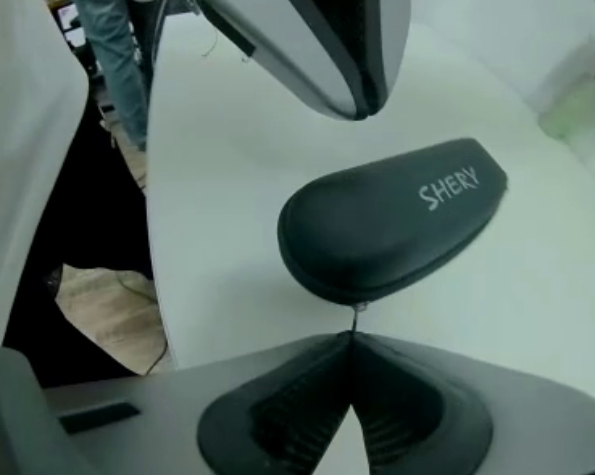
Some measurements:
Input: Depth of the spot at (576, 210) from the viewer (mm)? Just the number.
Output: 181
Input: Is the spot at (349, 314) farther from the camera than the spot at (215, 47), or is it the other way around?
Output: spot at (215, 47)
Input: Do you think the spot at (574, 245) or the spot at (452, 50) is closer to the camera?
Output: spot at (574, 245)
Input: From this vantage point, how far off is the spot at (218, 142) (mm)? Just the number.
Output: 183
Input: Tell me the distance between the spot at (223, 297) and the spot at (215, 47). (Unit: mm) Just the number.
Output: 305
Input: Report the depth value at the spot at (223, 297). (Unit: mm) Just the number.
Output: 133
